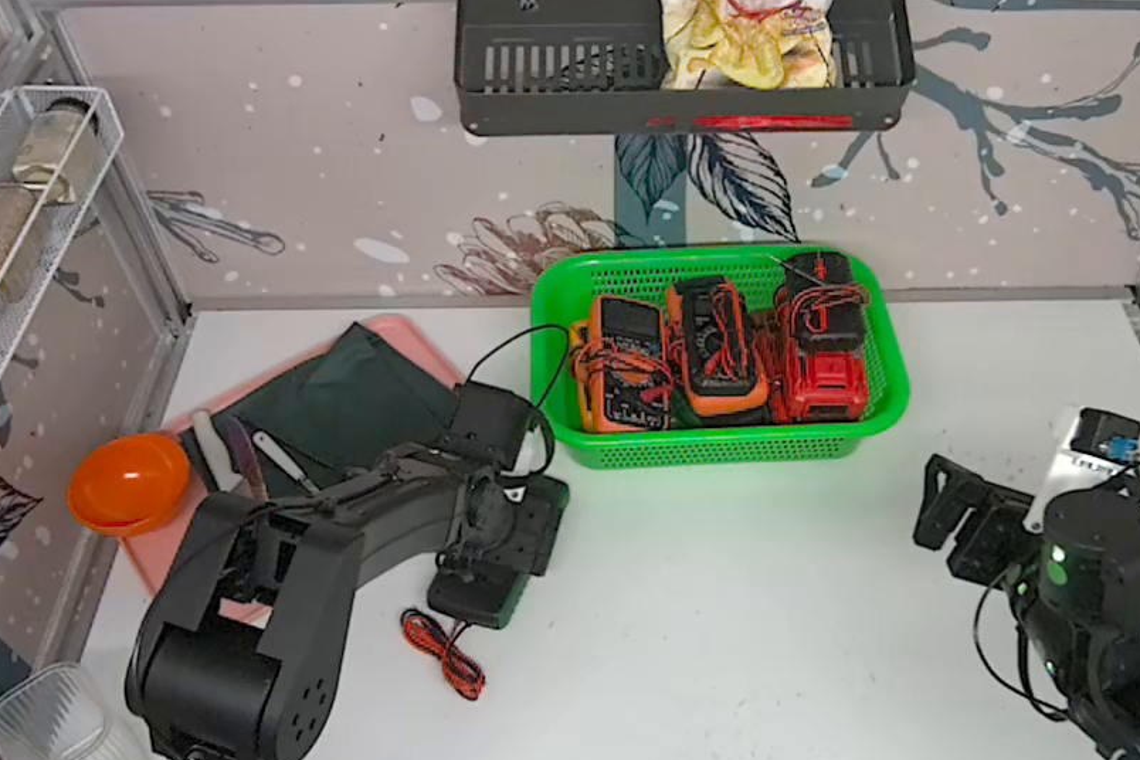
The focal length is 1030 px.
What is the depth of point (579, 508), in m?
1.04
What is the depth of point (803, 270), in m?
1.06
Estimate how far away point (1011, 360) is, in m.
1.19
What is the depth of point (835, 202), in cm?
120.4
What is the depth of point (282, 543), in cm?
57.5
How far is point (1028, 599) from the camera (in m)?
0.66
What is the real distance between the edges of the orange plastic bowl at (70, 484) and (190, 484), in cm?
11.1
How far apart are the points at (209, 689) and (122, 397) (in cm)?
77.6
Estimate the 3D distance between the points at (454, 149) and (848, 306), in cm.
46.0
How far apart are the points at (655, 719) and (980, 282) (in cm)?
69.3
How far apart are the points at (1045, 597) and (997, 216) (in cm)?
71.5
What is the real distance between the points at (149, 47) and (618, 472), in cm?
63.0
